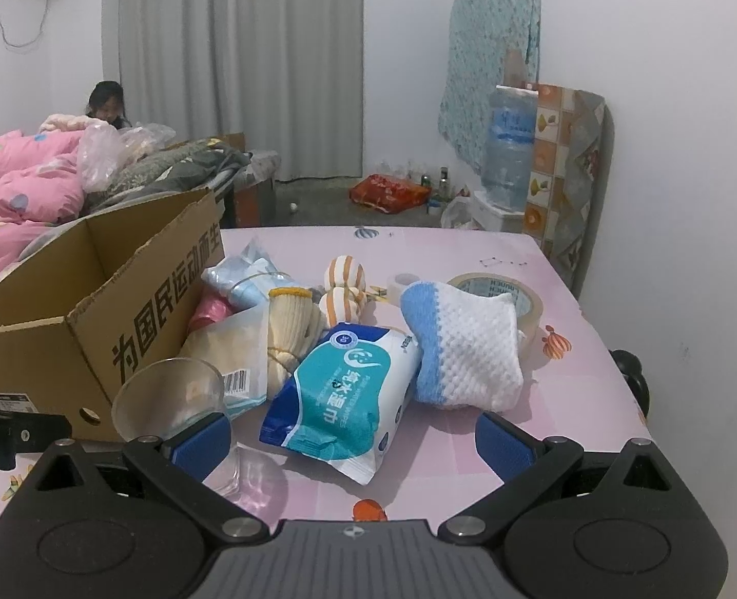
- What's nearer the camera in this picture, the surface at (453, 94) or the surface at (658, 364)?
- The surface at (658, 364).
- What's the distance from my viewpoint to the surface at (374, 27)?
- About 218 centimeters.
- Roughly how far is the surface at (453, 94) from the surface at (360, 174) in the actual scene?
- About 102 centimeters.
